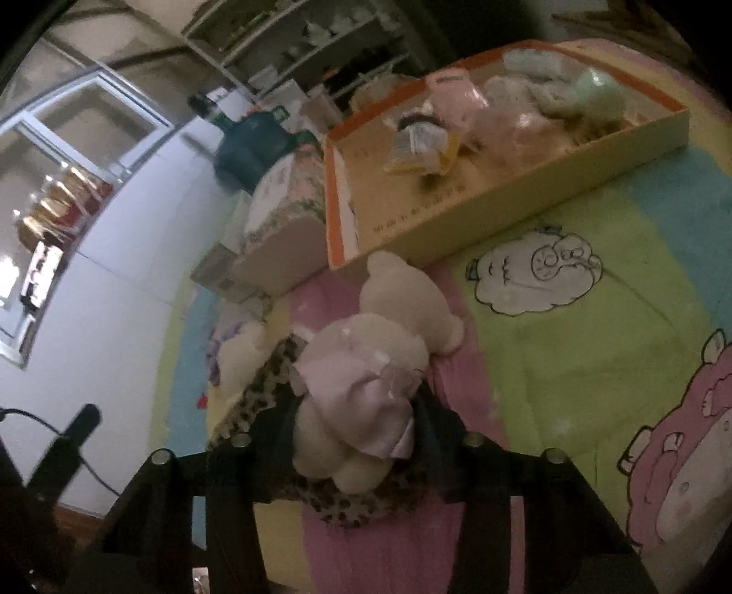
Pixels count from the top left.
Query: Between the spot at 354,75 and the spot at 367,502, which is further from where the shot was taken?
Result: The spot at 354,75
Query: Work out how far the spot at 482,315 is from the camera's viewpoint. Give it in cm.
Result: Approx. 13.1 centimeters
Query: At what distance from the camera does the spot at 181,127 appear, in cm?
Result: Approx. 70.4 centimeters
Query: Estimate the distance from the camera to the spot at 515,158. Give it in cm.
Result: Approx. 12.8 centimeters
